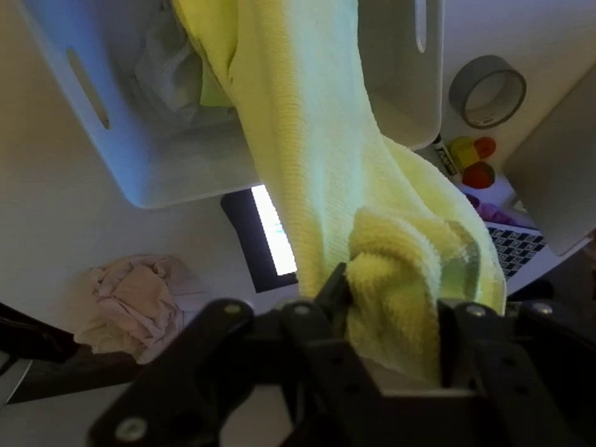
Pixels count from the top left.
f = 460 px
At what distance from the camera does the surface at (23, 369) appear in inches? Somewhere near 40.6 inches.
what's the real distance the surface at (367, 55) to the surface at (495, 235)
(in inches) My estimate is 18.3 inches.
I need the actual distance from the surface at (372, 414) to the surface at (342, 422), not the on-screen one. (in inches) Estimated: 0.2 inches.
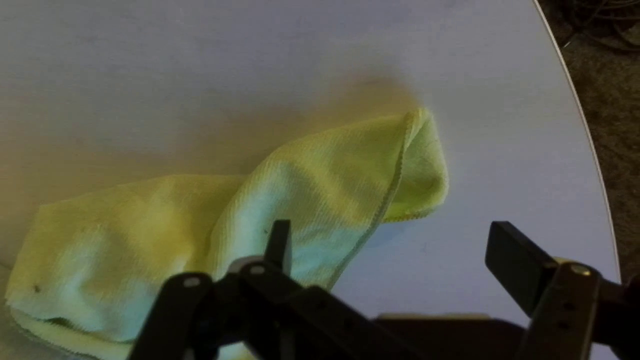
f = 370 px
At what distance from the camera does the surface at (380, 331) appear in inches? Somewhere near 3.1 inches.
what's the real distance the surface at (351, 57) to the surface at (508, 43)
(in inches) My estimate is 3.9 inches.
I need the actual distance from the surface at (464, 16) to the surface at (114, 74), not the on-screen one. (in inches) Estimated: 9.0 inches.
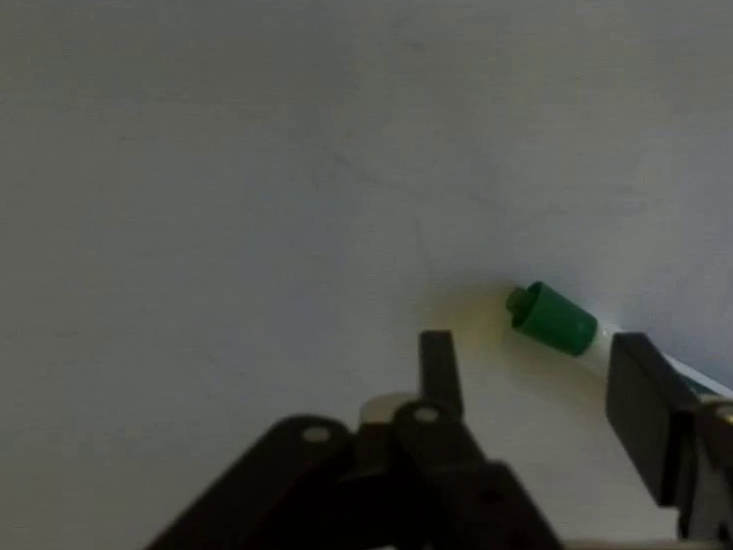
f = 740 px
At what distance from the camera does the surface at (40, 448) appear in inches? Somewhere near 10.3 inches.
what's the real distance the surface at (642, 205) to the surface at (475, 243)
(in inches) My estimate is 2.2 inches.
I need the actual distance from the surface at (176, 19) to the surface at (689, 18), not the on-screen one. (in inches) Estimated: 6.2 inches.
